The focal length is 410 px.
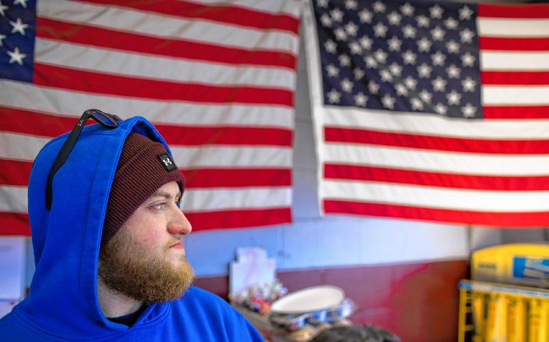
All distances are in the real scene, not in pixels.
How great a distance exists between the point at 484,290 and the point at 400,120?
1.93m

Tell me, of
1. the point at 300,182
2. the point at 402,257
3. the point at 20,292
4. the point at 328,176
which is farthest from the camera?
the point at 402,257

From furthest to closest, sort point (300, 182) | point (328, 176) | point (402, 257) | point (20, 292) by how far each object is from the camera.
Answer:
1. point (402, 257)
2. point (300, 182)
3. point (328, 176)
4. point (20, 292)

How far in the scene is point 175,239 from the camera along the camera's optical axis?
3.38 ft

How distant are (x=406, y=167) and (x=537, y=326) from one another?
1.86 m

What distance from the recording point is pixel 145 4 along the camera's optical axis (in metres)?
2.12

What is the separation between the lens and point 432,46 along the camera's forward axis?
2684 millimetres

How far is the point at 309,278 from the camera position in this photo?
295 centimetres

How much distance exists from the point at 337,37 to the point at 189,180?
1.25m

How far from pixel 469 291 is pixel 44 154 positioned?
12.4ft

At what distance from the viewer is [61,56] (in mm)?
1904

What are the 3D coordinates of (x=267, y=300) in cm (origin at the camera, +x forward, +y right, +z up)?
(254, -4, -80)

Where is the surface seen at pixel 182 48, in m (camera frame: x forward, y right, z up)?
(2.20, -0.49, 0.65)

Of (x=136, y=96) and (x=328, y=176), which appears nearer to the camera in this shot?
(x=136, y=96)

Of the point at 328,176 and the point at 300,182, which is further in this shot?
the point at 300,182

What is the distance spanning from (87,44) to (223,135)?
79 cm

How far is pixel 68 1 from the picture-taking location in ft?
6.39

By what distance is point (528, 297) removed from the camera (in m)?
3.26

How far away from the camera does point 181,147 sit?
7.09 feet

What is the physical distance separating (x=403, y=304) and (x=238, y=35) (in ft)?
8.36

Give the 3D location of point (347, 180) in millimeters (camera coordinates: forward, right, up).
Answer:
(2492, 439, -60)

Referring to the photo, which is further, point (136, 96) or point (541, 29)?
point (541, 29)

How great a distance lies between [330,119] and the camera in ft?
8.18
